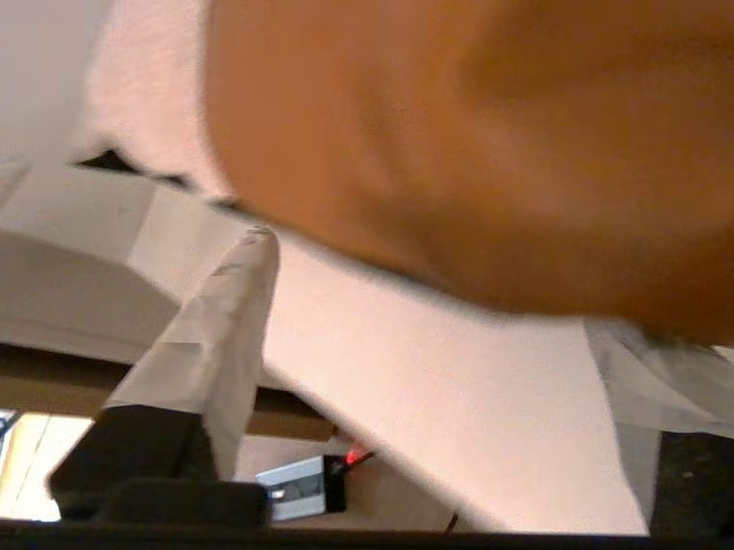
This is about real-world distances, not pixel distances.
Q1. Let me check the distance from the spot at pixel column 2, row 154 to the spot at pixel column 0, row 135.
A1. 0.017 meters

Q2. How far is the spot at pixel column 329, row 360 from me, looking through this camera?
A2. 0.248 meters

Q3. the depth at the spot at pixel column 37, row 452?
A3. 2.014 meters

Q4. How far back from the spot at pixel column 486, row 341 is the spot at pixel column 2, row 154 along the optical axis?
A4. 0.276 meters

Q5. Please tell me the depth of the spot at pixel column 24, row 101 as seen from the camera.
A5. 0.464 meters

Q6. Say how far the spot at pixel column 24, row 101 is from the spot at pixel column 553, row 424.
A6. 0.529 meters

